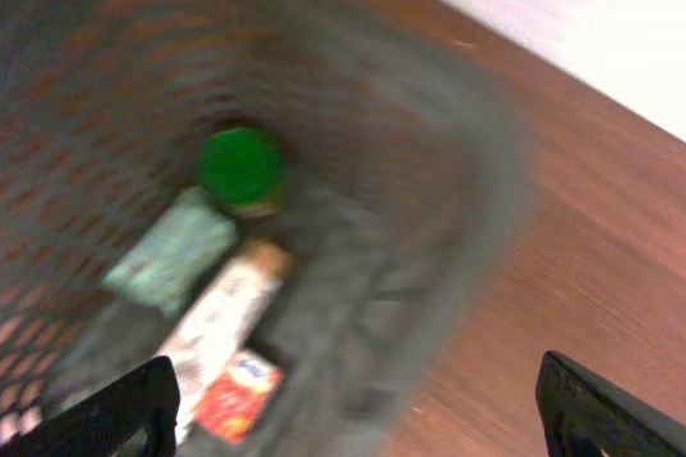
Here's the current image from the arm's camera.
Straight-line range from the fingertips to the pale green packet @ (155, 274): 36.8 cm.
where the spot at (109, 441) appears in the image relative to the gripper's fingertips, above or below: Below.
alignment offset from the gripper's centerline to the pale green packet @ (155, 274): 19.9 cm to the left and 14.4 cm down.
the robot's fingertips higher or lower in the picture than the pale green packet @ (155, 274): Lower.
